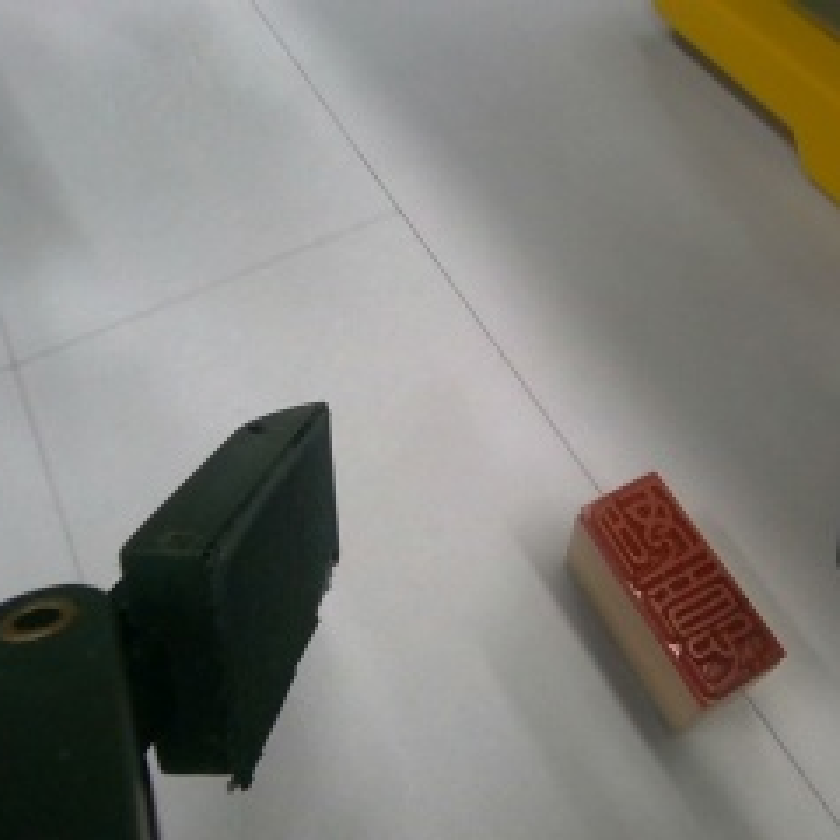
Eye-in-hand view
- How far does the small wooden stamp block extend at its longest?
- Measured end to end, the small wooden stamp block is approximately 34 mm.
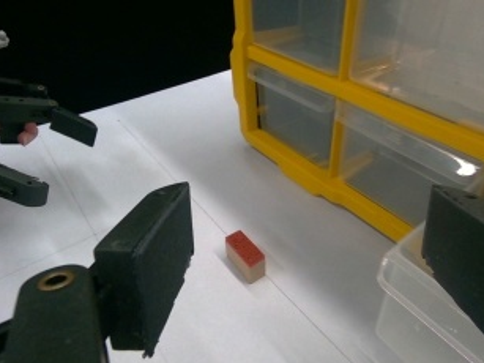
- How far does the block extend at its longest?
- Measured end to end, the block is approximately 42 mm.
